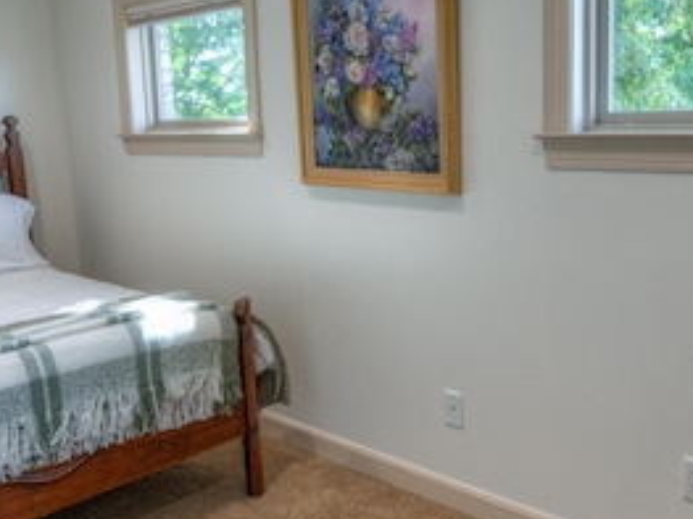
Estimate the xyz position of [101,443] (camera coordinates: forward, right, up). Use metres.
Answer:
(2.47, -0.70, -0.53)

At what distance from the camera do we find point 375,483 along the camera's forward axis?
289 centimetres

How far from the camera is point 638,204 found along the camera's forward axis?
1.99 meters

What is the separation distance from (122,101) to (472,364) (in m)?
2.15

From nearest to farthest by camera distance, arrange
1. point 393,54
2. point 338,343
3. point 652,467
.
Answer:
point 652,467 < point 393,54 < point 338,343

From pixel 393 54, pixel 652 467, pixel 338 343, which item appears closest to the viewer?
pixel 652 467

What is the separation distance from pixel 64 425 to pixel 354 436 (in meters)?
1.04

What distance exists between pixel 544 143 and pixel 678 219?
16.7 inches

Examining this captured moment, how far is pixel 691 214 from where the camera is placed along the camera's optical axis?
1893mm

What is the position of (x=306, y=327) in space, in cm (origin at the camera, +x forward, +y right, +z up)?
(310, -13, -25)

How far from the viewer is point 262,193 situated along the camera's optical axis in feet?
10.4

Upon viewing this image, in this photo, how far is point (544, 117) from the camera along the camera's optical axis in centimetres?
213

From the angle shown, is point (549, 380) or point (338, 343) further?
point (338, 343)

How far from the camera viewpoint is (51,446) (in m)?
2.36

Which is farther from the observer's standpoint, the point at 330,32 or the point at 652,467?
the point at 330,32

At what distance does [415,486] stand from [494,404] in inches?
19.3

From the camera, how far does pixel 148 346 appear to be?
2.54m

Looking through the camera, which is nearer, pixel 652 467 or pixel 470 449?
pixel 652 467

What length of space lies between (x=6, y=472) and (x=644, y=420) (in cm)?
169

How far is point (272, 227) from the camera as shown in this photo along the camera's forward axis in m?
3.14

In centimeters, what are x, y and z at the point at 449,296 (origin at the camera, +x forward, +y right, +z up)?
(254, 33, -11)

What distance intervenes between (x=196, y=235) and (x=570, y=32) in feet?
6.51

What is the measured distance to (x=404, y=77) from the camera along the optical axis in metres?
2.48
